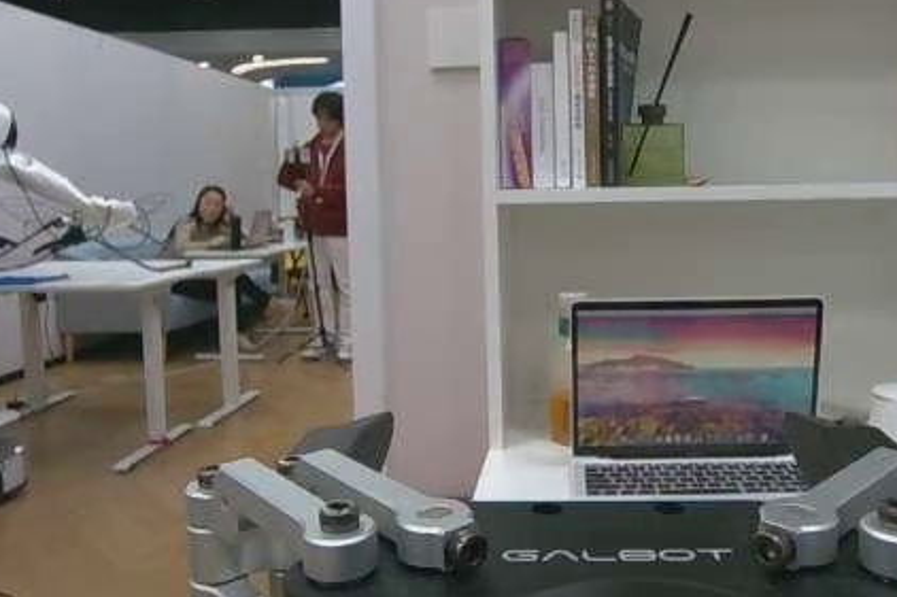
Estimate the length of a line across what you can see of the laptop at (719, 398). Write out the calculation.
Physical span ≈ 29.3 cm
Edges: (574, 398), (817, 398)
Apparent span = 817 − 574 = 243 px
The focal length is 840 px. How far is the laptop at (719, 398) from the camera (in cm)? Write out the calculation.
Distance = focal length × physical span ÷ apparent span = 840 × 29.3 ÷ 243 = 101.3 cm
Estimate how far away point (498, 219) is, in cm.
108.8
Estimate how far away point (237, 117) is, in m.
6.29
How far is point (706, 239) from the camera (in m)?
1.32
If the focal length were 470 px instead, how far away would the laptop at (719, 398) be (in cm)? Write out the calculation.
Distance = focal length × physical span ÷ apparent span = 470 × 29.3 ÷ 243 = 56.7 cm
